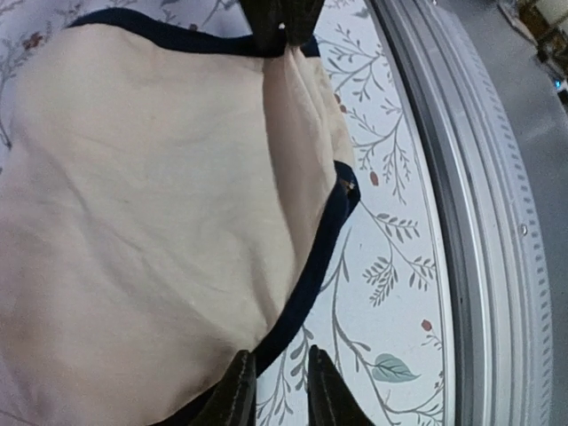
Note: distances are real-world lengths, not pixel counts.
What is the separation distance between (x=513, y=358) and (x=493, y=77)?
29.9 centimetres

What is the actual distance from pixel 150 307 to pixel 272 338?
0.149 ft

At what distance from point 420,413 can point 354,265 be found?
97 mm

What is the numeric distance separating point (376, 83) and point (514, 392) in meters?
0.26

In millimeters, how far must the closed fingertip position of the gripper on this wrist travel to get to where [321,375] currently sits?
24

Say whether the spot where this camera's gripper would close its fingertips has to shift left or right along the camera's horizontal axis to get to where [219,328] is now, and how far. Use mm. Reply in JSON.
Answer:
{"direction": "left", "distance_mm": 22}

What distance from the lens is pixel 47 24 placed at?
121 millimetres

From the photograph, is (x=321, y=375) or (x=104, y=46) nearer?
(x=321, y=375)

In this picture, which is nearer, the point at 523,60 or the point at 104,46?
the point at 104,46

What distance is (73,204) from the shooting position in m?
0.09

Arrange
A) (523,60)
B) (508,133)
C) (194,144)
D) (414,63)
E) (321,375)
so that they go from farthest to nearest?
(523,60)
(508,133)
(414,63)
(194,144)
(321,375)

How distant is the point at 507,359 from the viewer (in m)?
0.16

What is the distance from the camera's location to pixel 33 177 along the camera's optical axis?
82 millimetres

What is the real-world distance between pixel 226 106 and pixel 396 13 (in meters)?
0.23

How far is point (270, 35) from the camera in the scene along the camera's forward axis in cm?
12.6

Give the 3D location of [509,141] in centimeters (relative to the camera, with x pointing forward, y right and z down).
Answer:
(23.8, 22.8, -6.7)

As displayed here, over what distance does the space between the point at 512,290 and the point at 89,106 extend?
0.28 metres

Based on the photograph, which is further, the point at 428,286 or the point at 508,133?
the point at 508,133

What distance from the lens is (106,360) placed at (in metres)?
0.08

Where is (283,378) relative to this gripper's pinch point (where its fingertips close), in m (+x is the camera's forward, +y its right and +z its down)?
(0.022, 0.001, 0.021)

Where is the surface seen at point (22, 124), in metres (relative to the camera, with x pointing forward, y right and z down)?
(0.080, -0.095, -0.031)

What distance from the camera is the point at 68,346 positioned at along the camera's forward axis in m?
0.08

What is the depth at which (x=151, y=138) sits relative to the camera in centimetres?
11.2

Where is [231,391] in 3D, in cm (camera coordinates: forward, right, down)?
(6.7, -1.3, 4.6)

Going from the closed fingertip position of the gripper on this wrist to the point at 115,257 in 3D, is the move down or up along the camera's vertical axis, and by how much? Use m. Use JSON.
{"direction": "up", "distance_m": 0.035}

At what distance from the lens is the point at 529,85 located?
1.100ft

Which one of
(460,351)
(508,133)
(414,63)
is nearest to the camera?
(460,351)
